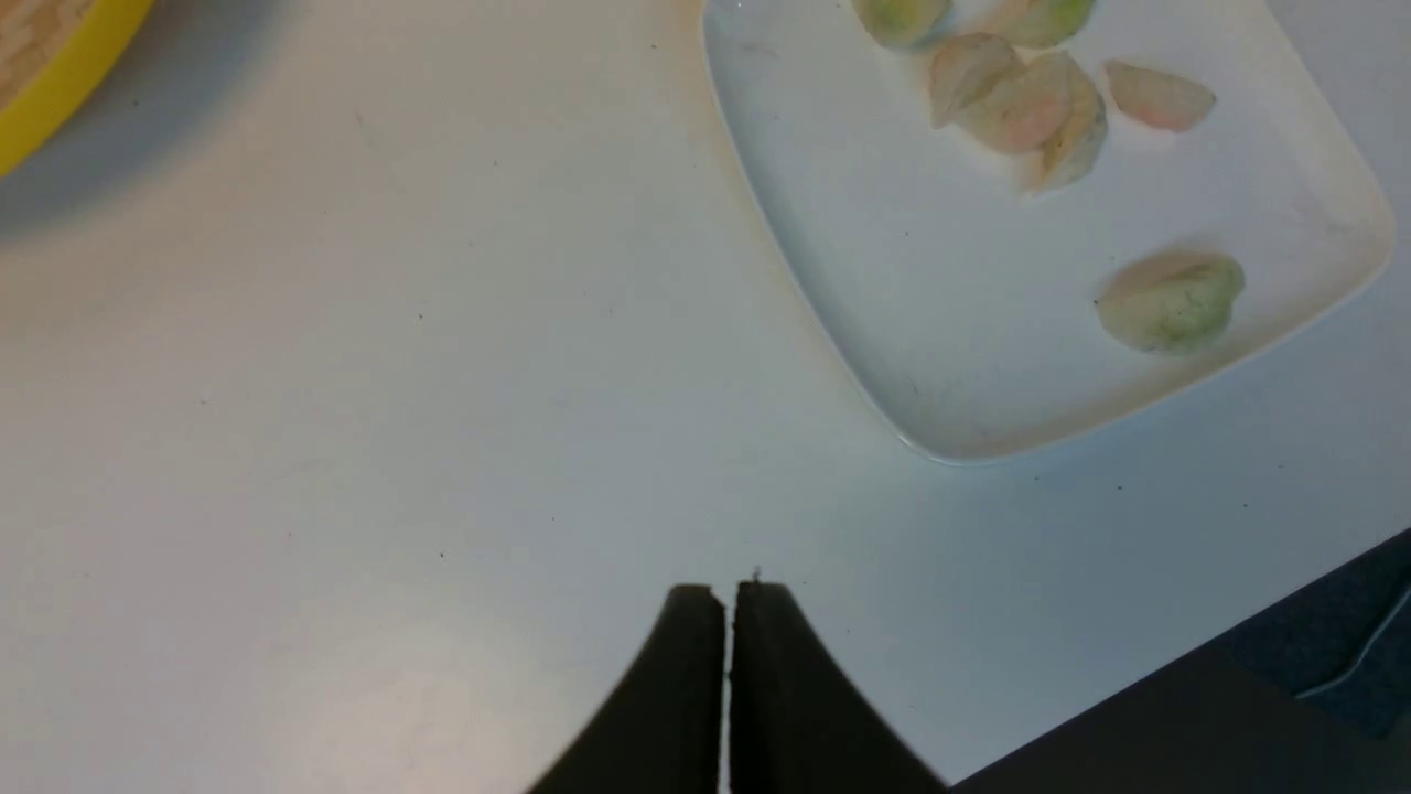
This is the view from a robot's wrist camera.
(1) Suppose the glossy white square plate seen at (x=952, y=271) gets flicked horizontally so it crosses the whole picture before leaving. Does it go right or left?
Solution: left
(2) Viewed in portrait after an anticlockwise quarter-turn, does the whitish dumpling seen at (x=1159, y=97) lie toward the top or bottom?
Solution: top
